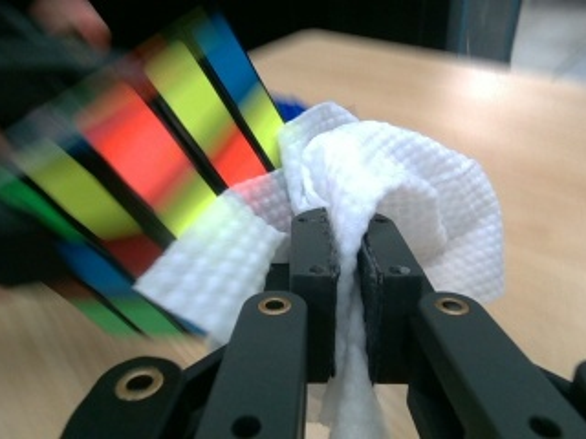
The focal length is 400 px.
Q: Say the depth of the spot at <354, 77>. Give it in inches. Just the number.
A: 19.1
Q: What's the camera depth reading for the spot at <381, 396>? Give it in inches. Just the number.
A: 7.5
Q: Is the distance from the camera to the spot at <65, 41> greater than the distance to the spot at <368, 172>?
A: yes
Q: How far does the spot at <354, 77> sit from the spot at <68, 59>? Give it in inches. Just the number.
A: 15.8
